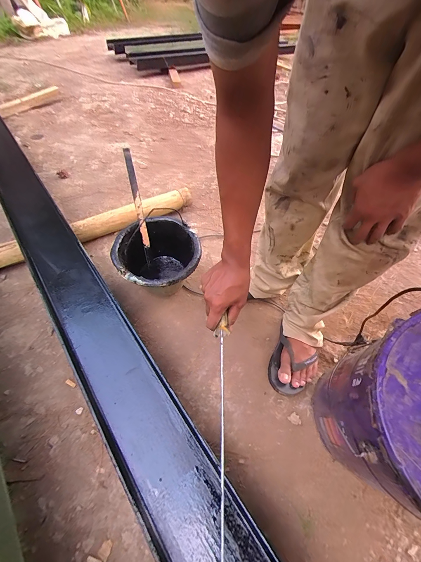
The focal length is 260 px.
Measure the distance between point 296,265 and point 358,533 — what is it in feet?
2.03

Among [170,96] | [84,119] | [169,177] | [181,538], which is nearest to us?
[181,538]

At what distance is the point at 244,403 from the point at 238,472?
147mm

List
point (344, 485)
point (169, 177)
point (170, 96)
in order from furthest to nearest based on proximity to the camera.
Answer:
point (170, 96)
point (169, 177)
point (344, 485)

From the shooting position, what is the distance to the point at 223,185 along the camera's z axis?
0.41 m

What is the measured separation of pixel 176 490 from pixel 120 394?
20.8 centimetres

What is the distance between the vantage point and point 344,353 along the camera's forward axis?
0.73 meters

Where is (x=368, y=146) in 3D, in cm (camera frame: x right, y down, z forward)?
(27.3, -23.3, 44.4)

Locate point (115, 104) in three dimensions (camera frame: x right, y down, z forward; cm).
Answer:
(-66.0, -122.6, 178.5)

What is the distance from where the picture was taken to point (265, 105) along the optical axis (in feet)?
1.17

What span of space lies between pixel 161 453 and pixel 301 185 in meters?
0.60

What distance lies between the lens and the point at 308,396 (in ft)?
2.18

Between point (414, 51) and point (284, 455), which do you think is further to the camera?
point (284, 455)

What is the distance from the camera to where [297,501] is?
566 mm

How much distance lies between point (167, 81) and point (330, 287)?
229.0 cm

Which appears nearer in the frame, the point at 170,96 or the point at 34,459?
the point at 34,459

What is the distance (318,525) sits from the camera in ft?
1.78

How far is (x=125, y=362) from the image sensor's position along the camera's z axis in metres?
0.59

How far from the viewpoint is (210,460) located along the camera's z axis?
48.5 centimetres

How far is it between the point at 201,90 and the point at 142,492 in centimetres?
244.5

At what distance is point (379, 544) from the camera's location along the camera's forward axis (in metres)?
0.52

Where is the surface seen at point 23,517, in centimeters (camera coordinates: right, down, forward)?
(-39.0, 49.2, 53.4)

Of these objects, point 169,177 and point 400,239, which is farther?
point 169,177
